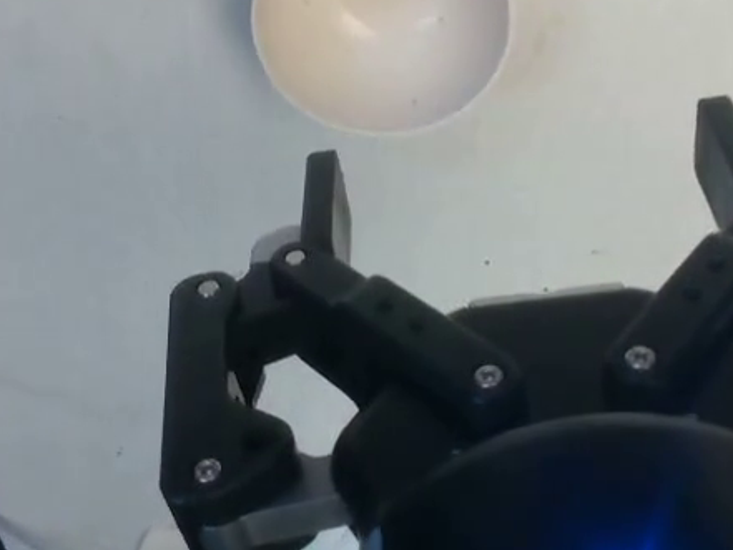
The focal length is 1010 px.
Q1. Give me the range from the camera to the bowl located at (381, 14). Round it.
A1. 50 centimeters

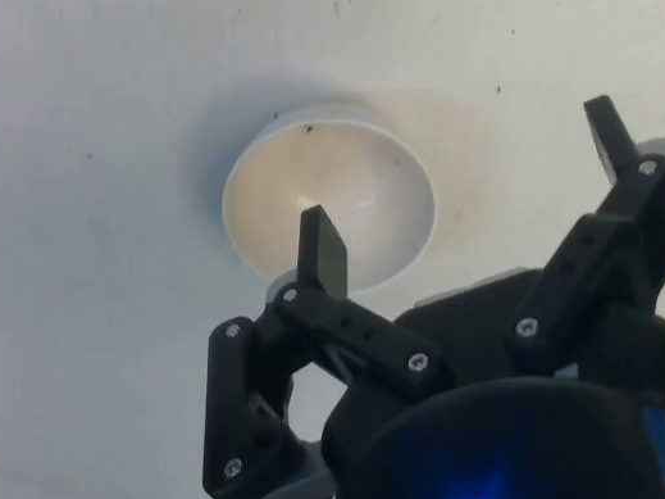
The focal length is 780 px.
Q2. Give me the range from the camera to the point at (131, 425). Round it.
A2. 63 centimeters

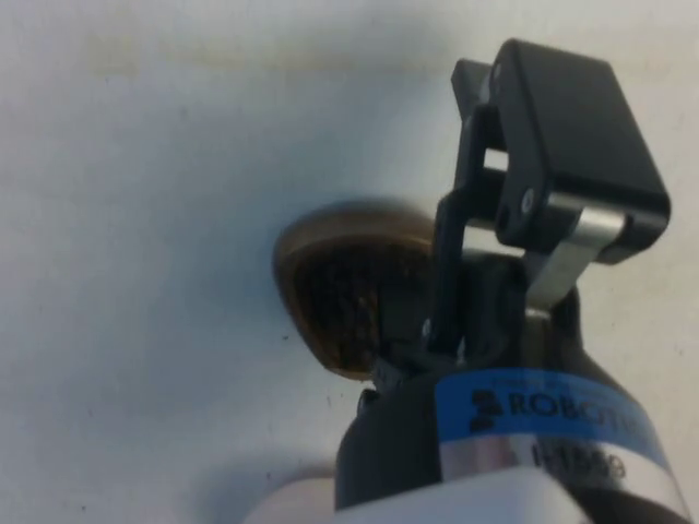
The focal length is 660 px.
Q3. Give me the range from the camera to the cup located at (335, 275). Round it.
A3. 29 centimeters

